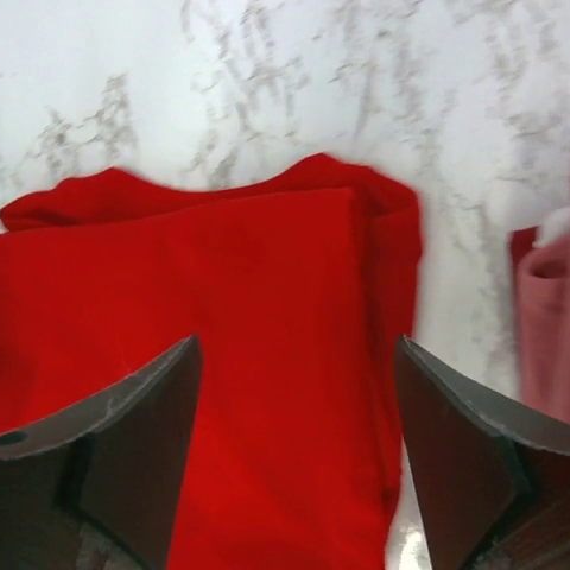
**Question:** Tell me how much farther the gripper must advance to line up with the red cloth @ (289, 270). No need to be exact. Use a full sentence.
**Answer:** The gripper's remaining advance to be level with the red cloth @ (289, 270) is 70 millimeters.

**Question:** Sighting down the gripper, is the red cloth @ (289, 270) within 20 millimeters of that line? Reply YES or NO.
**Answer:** NO

